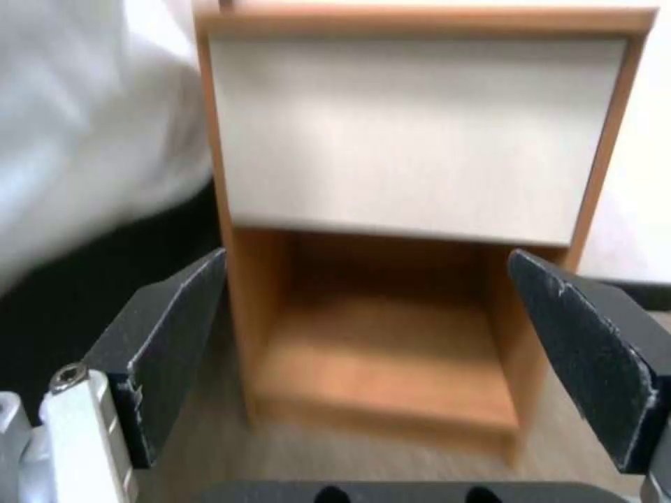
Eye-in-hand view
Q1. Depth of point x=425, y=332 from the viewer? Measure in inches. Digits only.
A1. 22.8

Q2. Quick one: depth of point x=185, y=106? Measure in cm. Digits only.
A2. 39.9

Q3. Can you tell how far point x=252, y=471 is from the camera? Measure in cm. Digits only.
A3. 48.1

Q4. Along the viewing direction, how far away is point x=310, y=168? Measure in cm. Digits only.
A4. 34.9

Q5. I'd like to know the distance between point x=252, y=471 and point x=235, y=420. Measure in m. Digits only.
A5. 0.074

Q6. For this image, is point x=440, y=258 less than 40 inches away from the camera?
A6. Yes.

